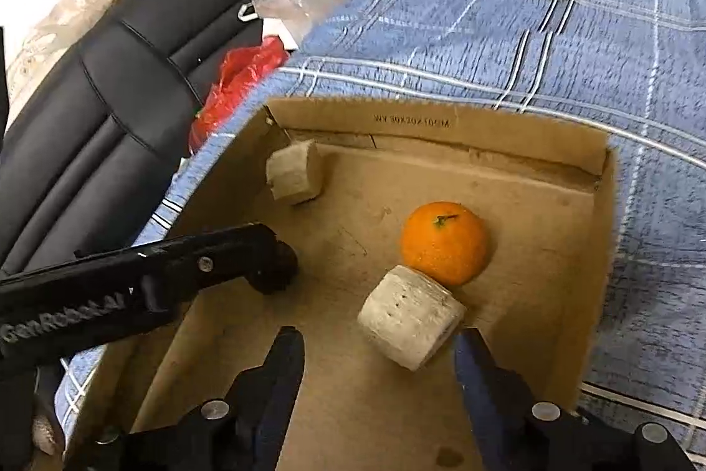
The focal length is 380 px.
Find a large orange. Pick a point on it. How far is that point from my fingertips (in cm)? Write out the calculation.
Where the fingertips would meet: pixel (380, 341), depth ≈ 12.9 cm
Large orange: pixel (446, 243), depth ≈ 14.8 cm
Forward = object depth − fingertip depth = 14.8 − 12.9 = 1.9 cm
Right of the fingertips ≈ 2.6 cm
Down from the fingertips ≈ -3.4 cm
Distance = √(forward² + right² + down²) = √(1.9² + 2.6² + (-3.4)²) = 4.7 cm
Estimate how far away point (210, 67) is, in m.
0.843
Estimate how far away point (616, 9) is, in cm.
22.1
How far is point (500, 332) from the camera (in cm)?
15.1
